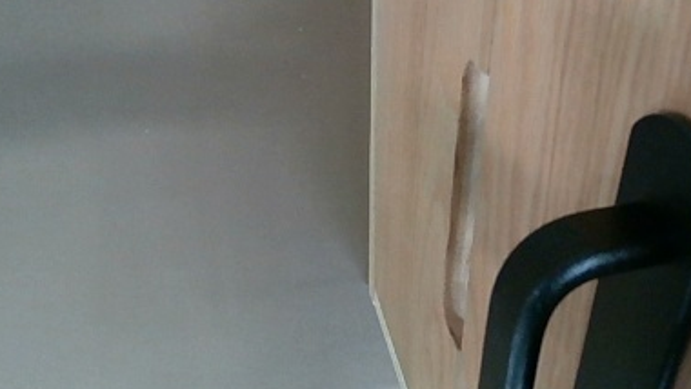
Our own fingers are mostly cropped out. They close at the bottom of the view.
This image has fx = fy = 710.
In end-effector coordinates, the vertical delta from the gripper's pointing axis to the handle near (x=504, y=368) is 14mm up.
The Euclidean distance from the gripper fingertips to the top drawer near (x=686, y=40) is 104mm.
The handle near (x=504, y=368) is positioned to the gripper's right.
